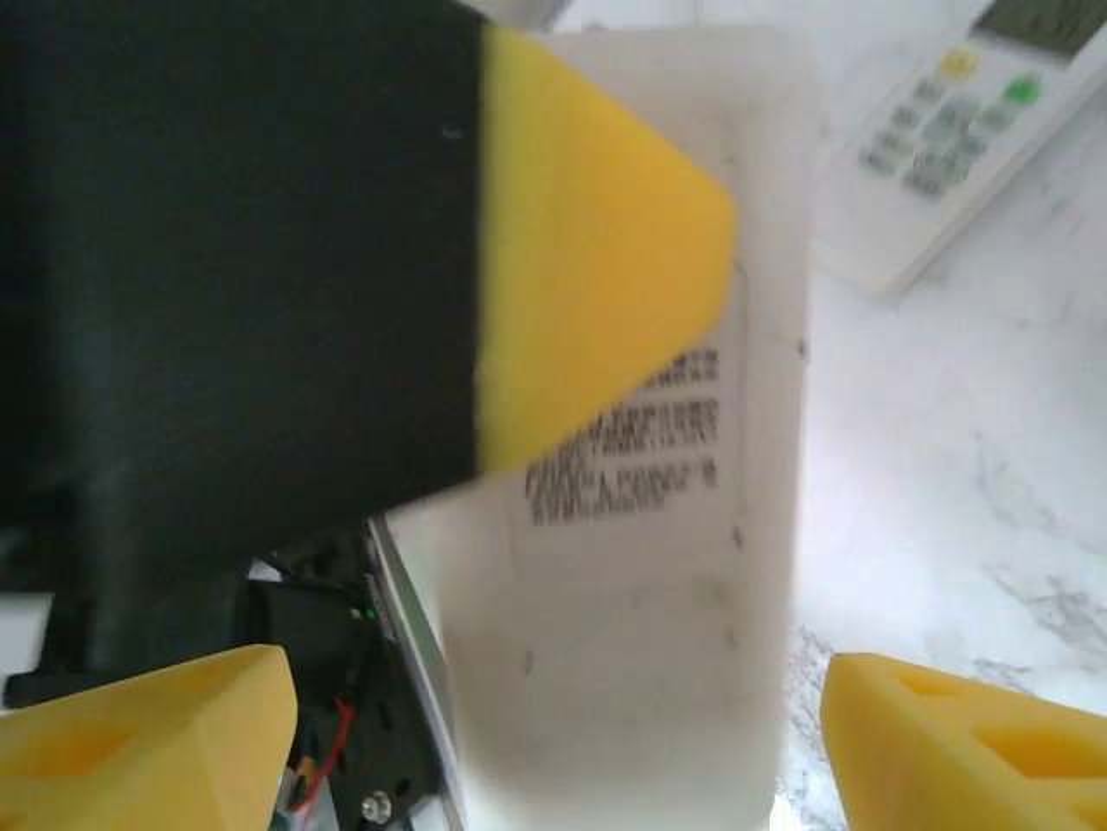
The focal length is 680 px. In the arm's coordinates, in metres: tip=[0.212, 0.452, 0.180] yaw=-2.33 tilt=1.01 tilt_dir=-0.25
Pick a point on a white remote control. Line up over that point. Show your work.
White remote control: pixel (947, 139)
Spot straight below the gripper: (562, 684)
Error right in the image ≈ 0.057 m
Error up in the image ≈ 0.175 m
Image right, in the arm's axes = (cos(yaw), sin(yaw)) = (cos(-2.33), sin(-2.33)) = (-0.688, -0.725)
Image up, in the arm's axes = (-sin(yaw), cos(yaw)) = (0.725, -0.688)
Move = error right × image right + error up × image up = 0.057 × (-0.688, -0.725) + 0.175 × (0.725, -0.688) = (0.088, -0.162) m
Target = tip + move = (0.212, 0.452) + (0.088, -0.162) = (0.300, 0.290) m
Distance to move = √(0.088² + (-0.162)²) = 0.184 m
Lined up before the move (within 0.02 m)? 0.184 ≥ 0.02, so no
